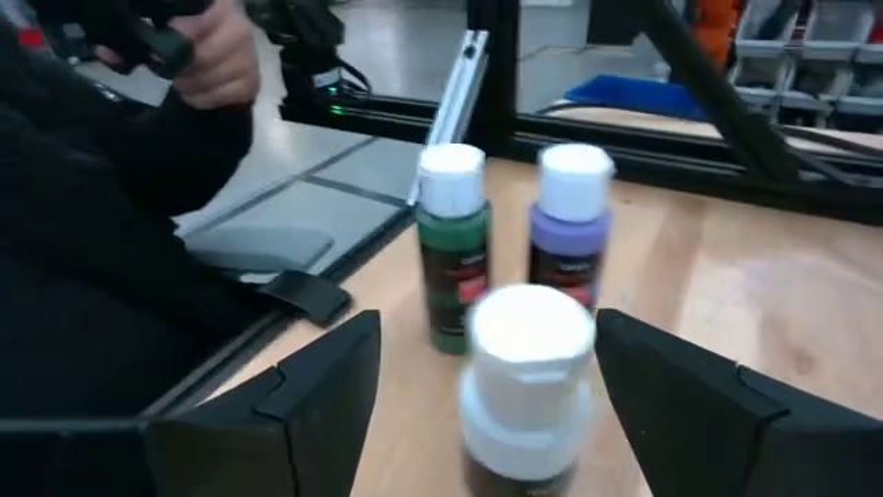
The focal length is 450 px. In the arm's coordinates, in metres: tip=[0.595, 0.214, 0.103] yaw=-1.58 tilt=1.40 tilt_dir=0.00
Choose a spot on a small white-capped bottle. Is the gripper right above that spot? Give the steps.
Small white-capped bottle: pixel (529, 380)
Going straight down, the gripper lands at: (486, 327)
Error right in the image ≈ 0.008 m
Error up in the image ≈ -0.018 m
Image right, in the arm's axes = (cos(yaw), sin(yaw)) = (cos(-1.58), sin(-1.58)) = (-0.009, -1.000)
Image up, in the arm's axes = (-sin(yaw), cos(yaw)) = (1.000, -0.009)
Move = error right × image right + error up × image up = 0.008 × (-0.009, -1.000) + (-0.018) × (1.000, -0.009) = (-0.018, -0.008) m
New position = tip + move = (0.595, 0.214) + (-0.018, -0.008) = (0.577, 0.206) m
Length of the move = √((-0.018)² + (-0.008)²) = 0.01970 m
Lined up (within 0.02 m)? 0.01970 < 0.02, so yes
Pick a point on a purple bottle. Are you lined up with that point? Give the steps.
Purple bottle: pixel (569, 227)
Going straight down, the gripper lands at: (486, 327)
Error right in the image ≈ 0.038 m
Error up in the image ≈ 0.071 m
Image right, in the arm's axes = (cos(yaw), sin(yaw)) = (cos(-1.58), sin(-1.58)) = (-0.009, -1.000)
Image up, in the arm's axes = (-sin(yaw), cos(yaw)) = (1.000, -0.009)
Move = error right × image right + error up × image up = 0.038 × (-0.009, -1.000) + 0.071 × (1.000, -0.009) = (0.071, -0.039) m
New position = tip + move = (0.595, 0.214) + (0.071, -0.039) = (0.666, 0.175) m
Length of the move = √(0.071² + (-0.039)²) = 0.081 m
Lined up (within 0.02 m)? 0.081 ≥ 0.02, so no
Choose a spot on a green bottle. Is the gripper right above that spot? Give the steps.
Green bottle: pixel (453, 251)
Going straight down, the gripper lands at: (486, 327)
Error right in the image ≈ -0.008 m
Error up in the image ≈ 0.077 m
Image right, in the arm's axes = (cos(yaw), sin(yaw)) = (cos(-1.58), sin(-1.58)) = (-0.009, -1.000)
Image up, in the arm's axes = (-sin(yaw), cos(yaw)) = (1.000, -0.009)
Move = error right × image right + error up × image up = -0.008 × (-0.009, -1.000) + 0.077 × (1.000, -0.009) = (0.077, 0.007) m
New position = tip + move = (0.595, 0.214) + (0.077, 0.007) = (0.672, 0.221) m
Length of the move = √(0.077² + 0.007²) = 0.077 m
Lined up (within 0.02 m)? 0.077 ≥ 0.02, so no
